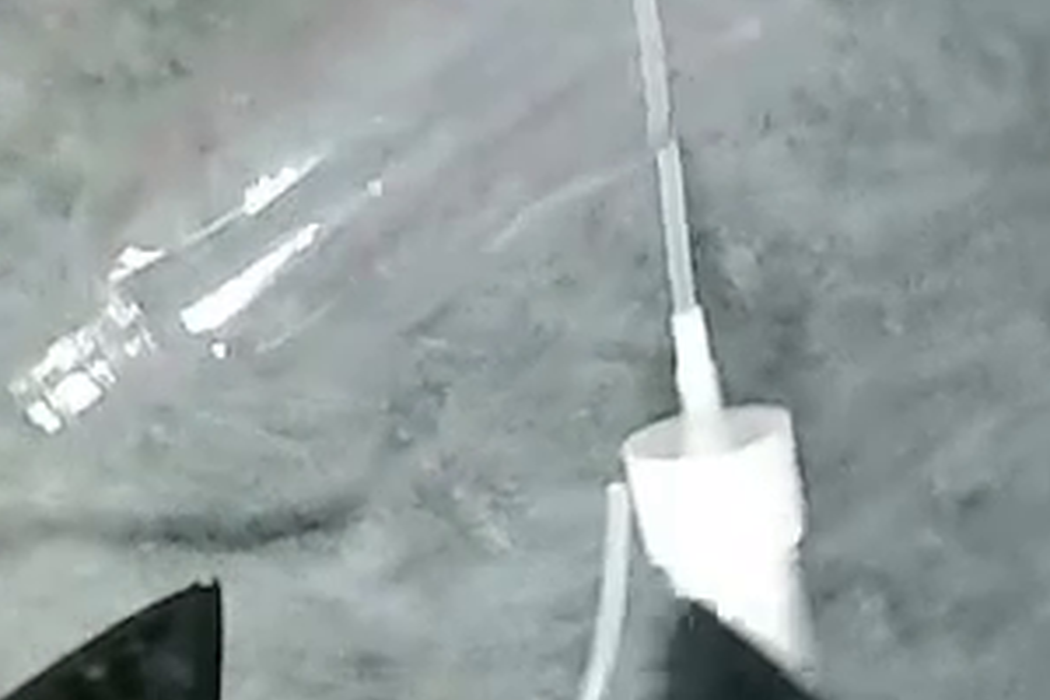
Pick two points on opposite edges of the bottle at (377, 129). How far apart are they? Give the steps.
Real size ≈ 4.3 cm
Edges: (292, 29), (484, 256)
Size in pixels = √((484 - 292)² + (256 - 29)²) = 297 px
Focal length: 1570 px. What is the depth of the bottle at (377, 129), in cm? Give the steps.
Depth = focal length · real size / size in pixels = 1570 · 4.3 / 297 = 22.7 cm
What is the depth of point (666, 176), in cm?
22.6
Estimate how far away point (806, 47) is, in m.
0.220
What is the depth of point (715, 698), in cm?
11.8
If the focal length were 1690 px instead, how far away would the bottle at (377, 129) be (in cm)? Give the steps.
Depth = focal length · real size / size in pixels = 1690 · 4.3 / 297 = 24.5 cm
